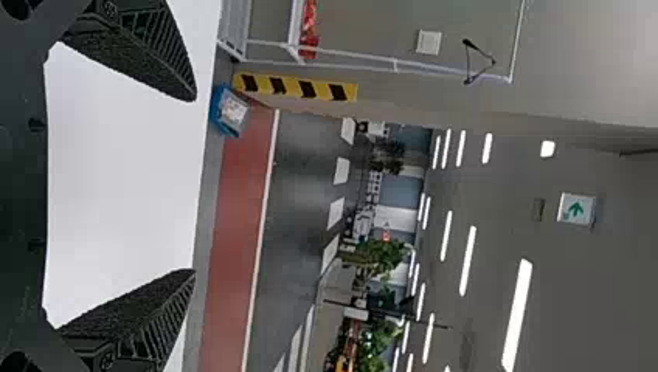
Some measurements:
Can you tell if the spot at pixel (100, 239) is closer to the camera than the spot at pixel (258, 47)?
yes

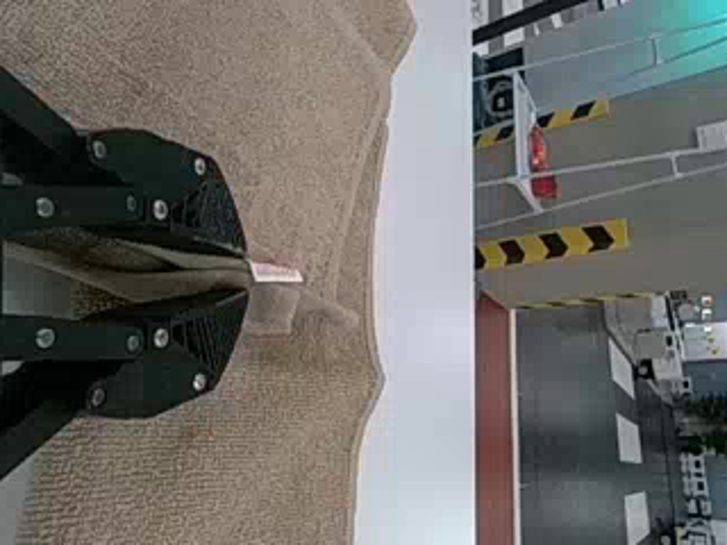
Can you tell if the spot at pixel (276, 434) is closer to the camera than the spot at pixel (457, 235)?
yes

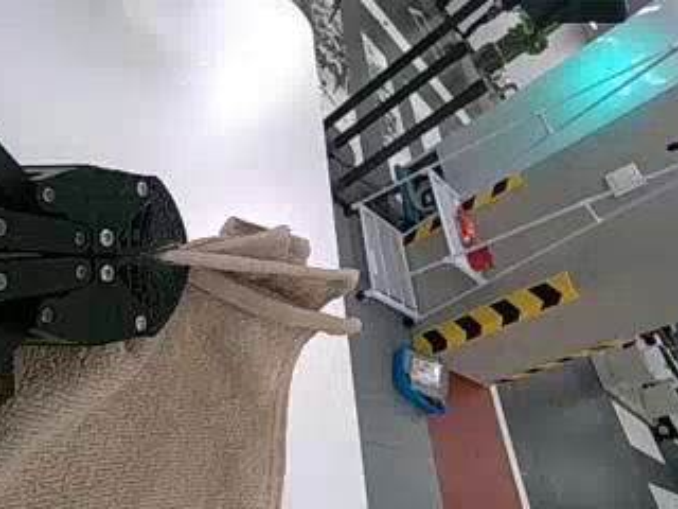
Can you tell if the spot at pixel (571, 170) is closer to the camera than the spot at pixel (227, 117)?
no

